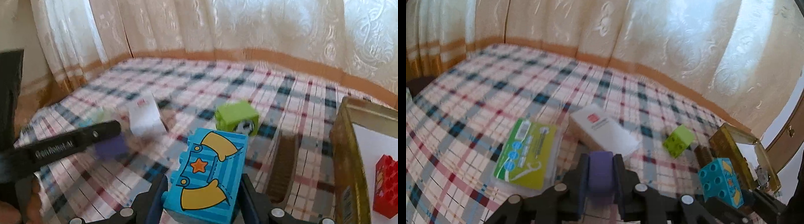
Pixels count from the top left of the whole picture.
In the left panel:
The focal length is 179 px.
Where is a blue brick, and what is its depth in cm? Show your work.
Location: (207, 173)
Opposite edges: (178, 169), (241, 181)
Span in pixels = sqrt((241 - 178)**2 + (181 - 169)**2) = 64 px
True span ~ 3.8 cm
Depth = focal length * true span / span in pixels = 179 * 3.8 / 64 = 10.6 cm
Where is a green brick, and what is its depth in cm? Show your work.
Location: (238, 117)
Opposite edges: (215, 112), (259, 121)
Span in pixels = sqrt((259 - 215)**2 + (121 - 112)**2) = 45 px
True span ~ 5.0 cm
Depth = focal length * true span / span in pixels = 179 * 5.0 / 45 = 19.9 cm
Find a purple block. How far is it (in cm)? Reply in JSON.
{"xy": [112, 148], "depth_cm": 18.6}
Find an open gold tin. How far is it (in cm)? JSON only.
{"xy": [349, 164], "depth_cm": 11.3}
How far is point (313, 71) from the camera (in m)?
0.287
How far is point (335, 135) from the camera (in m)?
0.166
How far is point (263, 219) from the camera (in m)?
0.072
